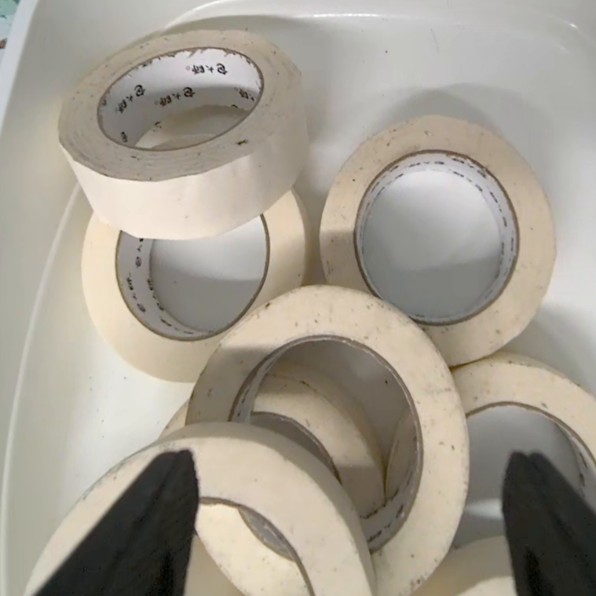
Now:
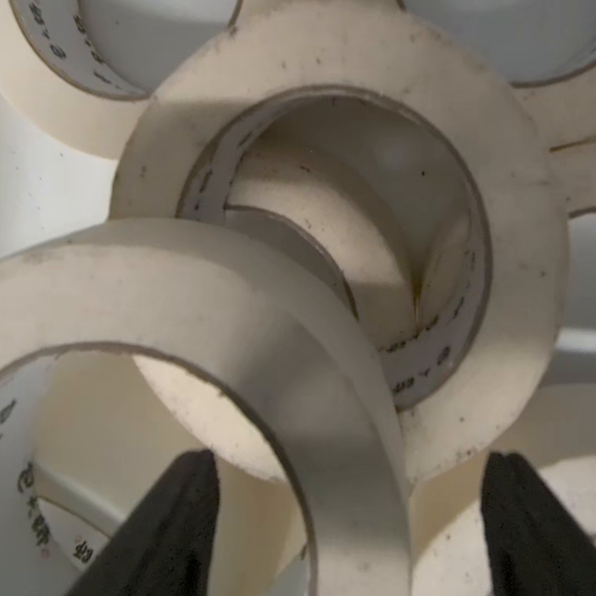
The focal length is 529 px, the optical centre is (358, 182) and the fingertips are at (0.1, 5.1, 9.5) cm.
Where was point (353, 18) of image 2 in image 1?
[335, 296]
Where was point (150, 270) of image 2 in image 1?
[231, 452]
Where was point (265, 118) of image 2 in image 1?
[281, 353]
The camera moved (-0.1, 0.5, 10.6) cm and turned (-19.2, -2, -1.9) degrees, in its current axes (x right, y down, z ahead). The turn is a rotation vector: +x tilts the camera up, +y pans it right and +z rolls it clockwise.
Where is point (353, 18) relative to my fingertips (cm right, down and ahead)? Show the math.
In image 1: (335, 296)
Lens distortion: small, but non-square pixels can throw off triangulation
Estimated depth ≈ 12.7 cm
Right of the camera ≈ -0.1 cm
Down from the camera ≈ -3.7 cm
Offset = (right, down, depth) - fingertips = (-0.1, -3.7, 12.7) - (0.1, 5.1, 9.5) = (-0.2, -8.8, 3.2) cm
Between the fingers? no
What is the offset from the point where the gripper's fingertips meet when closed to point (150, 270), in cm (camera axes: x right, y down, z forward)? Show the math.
In image 1: (231, 452)
Lens distortion: small
Without the rotation = (231, 452) rotated by (19.2, 2, 1.9) degrees = (257, 250)
Parallax in x = 257 - 150 = 107 px
Pixels from centre = 257 - 358 = -101 px
Depth = (focal length * move right - pixels from centre * move ahead) / parallax = (529 * (-0.1) - (-101) * 10.6) / 107 = (-52.9 - (-1070.6)) / 107 = 1017.7 / 107 = 9.5 cm
Right of the camera = (x - centre x) * depth / focal length = (150 - 358) * 9.5 / 529 = -3.7 cm
Down from the camera = (y - centre y) * depth / focal length = (270 - 182) * 9.5 / 529 = 1.6 cm
Offset = (right, down, depth) - fingertips = (-3.7, 1.6, 9.5) - (0.1, 5.1, 9.5) = (-3.8, -3.5, 0.0) cm
Between the fingers? no
